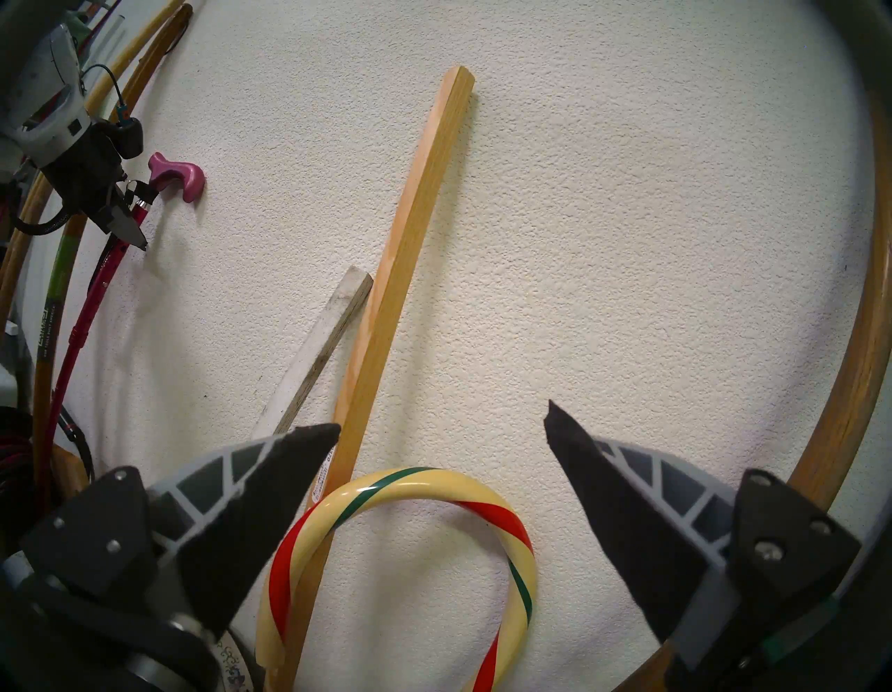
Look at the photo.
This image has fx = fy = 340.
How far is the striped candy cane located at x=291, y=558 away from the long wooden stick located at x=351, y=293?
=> About 19.4 centimeters.
